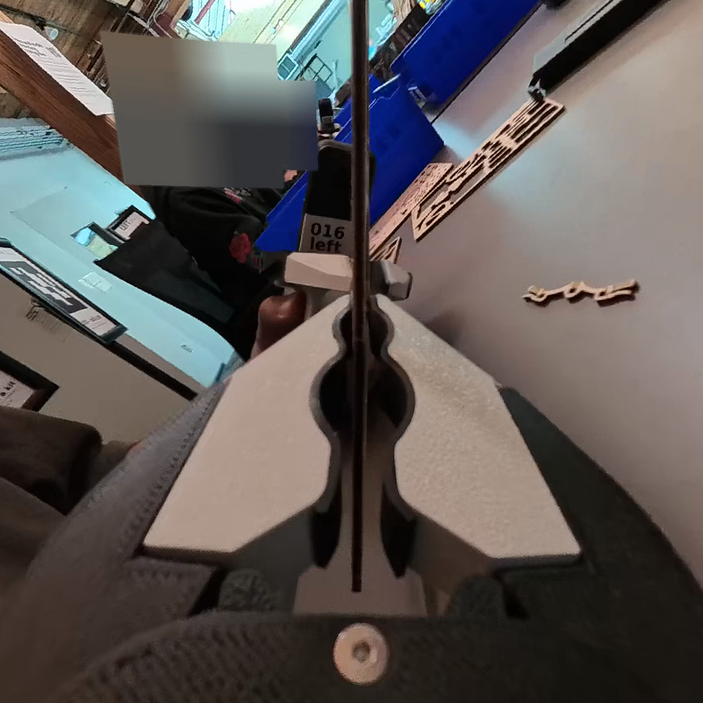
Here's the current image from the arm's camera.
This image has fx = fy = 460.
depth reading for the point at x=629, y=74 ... 317 millimeters.
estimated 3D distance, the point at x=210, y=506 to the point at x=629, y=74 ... 399 millimeters.
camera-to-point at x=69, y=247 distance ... 4487 millimeters.
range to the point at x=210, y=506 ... 71 millimeters.
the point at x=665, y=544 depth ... 65 millimeters.
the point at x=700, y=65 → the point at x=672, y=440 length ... 248 millimeters.
